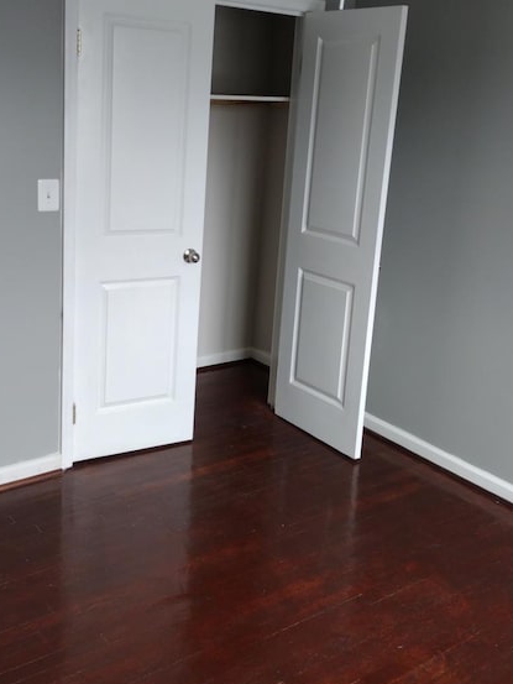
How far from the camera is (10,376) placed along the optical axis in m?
3.05

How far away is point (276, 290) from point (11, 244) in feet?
5.14

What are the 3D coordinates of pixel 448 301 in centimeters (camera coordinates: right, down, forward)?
(83, -18, 346)

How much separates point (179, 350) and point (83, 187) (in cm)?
89

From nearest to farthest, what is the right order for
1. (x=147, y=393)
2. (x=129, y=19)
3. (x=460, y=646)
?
(x=460, y=646)
(x=129, y=19)
(x=147, y=393)

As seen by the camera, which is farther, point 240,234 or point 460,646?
point 240,234

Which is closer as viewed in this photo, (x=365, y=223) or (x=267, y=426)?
(x=365, y=223)

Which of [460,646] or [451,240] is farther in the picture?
[451,240]

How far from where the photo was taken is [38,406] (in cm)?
317

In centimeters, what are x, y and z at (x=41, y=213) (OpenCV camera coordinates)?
(-82, -49, 294)

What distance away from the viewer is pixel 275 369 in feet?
13.4

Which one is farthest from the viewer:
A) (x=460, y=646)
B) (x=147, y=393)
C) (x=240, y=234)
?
(x=240, y=234)

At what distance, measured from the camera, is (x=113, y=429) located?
3.45 m

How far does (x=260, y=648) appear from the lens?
2397 millimetres

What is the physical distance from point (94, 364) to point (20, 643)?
125 centimetres

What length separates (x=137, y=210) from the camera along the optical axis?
323 cm

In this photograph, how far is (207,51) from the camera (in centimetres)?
320

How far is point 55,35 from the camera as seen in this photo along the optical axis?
2788 mm

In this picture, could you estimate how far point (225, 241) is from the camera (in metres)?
4.51

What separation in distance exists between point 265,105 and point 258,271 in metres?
0.97

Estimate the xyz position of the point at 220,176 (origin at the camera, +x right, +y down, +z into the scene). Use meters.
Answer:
(-0.20, -0.93, 4.35)

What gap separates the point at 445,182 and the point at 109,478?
1905 millimetres

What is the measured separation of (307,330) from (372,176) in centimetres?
84
